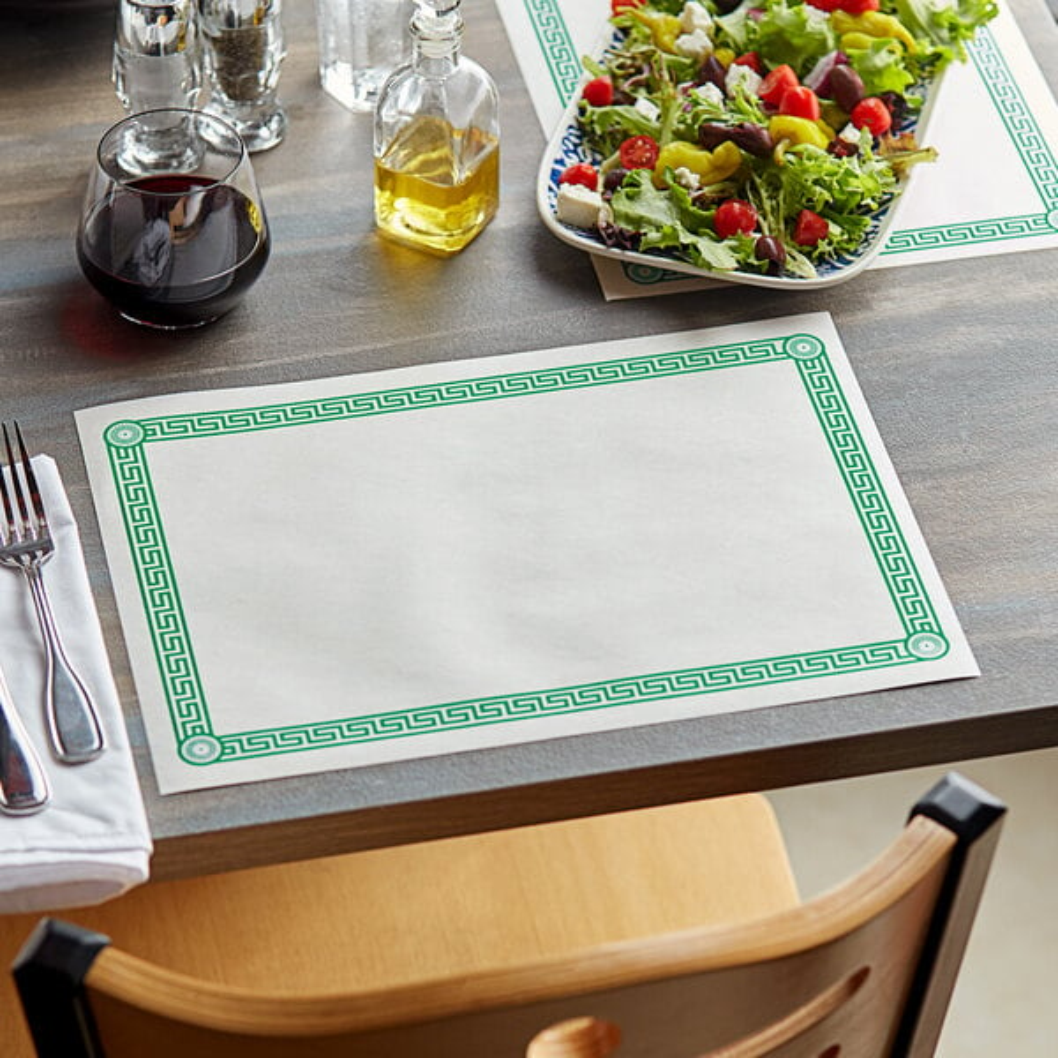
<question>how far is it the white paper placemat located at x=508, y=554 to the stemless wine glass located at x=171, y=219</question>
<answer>~0.23 metres.</answer>
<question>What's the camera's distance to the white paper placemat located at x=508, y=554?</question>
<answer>~1.25 metres.</answer>
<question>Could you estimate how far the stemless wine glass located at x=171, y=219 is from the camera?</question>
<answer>~1.28 metres.</answer>
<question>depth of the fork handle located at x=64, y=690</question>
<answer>~1.18 metres.</answer>
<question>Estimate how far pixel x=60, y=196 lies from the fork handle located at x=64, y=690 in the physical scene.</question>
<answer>~0.32 metres.</answer>
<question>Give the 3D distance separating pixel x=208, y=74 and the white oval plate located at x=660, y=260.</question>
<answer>~0.26 metres.</answer>
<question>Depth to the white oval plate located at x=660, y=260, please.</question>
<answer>~1.35 metres.</answer>
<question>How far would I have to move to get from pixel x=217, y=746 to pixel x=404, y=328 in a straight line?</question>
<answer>~0.27 metres.</answer>
